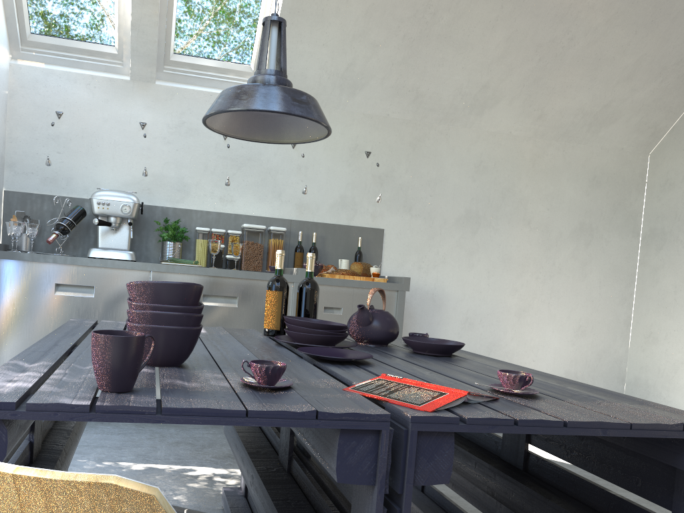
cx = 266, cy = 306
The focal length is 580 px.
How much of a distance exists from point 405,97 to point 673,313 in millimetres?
2816

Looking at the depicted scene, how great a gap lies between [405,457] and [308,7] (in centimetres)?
362

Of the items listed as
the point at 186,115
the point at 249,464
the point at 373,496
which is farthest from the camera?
the point at 186,115

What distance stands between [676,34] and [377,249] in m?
2.66

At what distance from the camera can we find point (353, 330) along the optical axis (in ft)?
7.57

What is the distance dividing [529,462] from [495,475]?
4.6 inches

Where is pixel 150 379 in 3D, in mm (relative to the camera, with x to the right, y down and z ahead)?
(-258, 158, 1255)

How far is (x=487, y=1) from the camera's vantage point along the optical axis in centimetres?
398

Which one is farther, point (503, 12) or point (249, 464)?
point (503, 12)

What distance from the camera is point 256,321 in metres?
3.98

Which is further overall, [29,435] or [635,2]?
[635,2]

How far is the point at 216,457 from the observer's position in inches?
128

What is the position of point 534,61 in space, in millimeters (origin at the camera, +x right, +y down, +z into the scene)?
(1994, -1823, 4355)

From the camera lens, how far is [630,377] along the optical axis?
5.19m

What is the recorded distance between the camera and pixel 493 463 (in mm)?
2017

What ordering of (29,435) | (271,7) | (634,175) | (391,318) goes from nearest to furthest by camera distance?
(29,435) < (391,318) < (271,7) < (634,175)

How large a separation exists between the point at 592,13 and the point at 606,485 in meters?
3.19

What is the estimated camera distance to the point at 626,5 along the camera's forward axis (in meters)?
4.07

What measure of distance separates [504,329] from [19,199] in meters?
3.96

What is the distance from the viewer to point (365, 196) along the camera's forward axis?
183 inches

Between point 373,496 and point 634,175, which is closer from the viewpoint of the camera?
point 373,496

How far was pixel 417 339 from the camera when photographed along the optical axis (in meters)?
2.28

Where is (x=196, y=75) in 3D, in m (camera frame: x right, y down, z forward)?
(-0.52, -1.71, 4.34)
